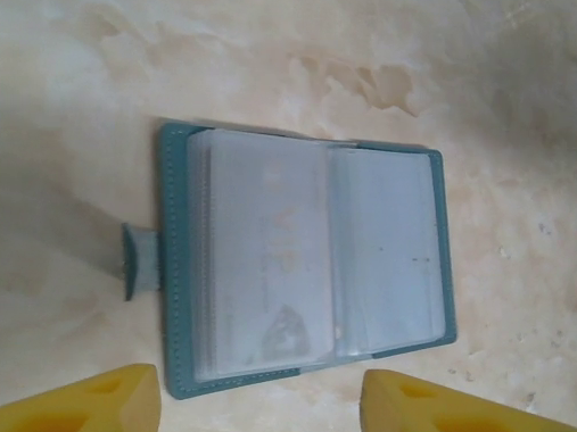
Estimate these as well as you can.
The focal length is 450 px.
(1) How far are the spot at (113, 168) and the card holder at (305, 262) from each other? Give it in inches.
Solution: 3.4 inches
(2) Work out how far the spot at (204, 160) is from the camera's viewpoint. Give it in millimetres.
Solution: 170 millimetres
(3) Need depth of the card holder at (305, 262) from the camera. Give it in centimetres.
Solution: 19.0 centimetres
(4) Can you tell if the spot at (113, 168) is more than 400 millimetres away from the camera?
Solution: no
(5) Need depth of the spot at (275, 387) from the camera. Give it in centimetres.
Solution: 18.6 centimetres
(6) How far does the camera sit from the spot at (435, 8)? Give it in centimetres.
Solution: 27.7 centimetres
